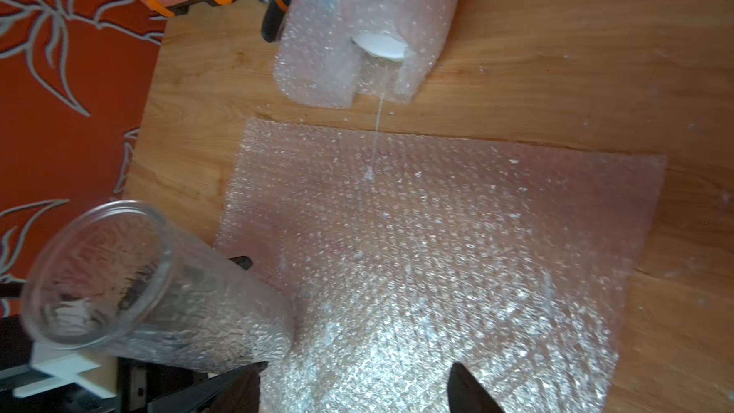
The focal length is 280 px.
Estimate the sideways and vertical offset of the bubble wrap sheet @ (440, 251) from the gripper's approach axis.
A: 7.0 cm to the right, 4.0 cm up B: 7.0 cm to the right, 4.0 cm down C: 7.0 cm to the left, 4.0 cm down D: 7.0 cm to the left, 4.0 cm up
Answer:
B
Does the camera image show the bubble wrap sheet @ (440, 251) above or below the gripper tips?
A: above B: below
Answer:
A
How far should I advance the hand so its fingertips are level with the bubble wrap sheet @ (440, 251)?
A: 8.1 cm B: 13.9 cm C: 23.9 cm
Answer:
B
